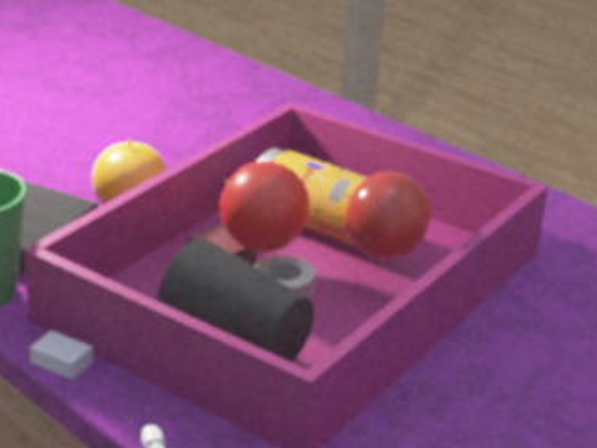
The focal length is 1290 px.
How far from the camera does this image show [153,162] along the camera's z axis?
128.4cm

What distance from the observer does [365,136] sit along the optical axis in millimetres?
1342

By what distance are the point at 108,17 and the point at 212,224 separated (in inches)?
23.78

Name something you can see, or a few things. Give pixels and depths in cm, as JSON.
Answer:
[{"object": "cup", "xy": [237, 300], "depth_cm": 105.7}, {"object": "block", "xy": [62, 354], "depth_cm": 107.6}]

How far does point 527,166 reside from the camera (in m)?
2.88

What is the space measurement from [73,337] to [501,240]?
0.40 m

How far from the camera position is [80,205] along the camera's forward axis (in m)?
1.27

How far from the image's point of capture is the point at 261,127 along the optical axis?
1345mm

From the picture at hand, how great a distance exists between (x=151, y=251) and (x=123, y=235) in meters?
0.05

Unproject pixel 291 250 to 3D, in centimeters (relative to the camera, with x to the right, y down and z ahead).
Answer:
(-0.7, 2.5, 126.7)

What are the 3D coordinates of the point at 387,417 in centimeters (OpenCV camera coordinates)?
(7.1, 15.6, 105.3)

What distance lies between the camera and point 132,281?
1203 millimetres

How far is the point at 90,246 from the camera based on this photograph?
3.824ft

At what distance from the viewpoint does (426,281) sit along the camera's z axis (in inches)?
43.04
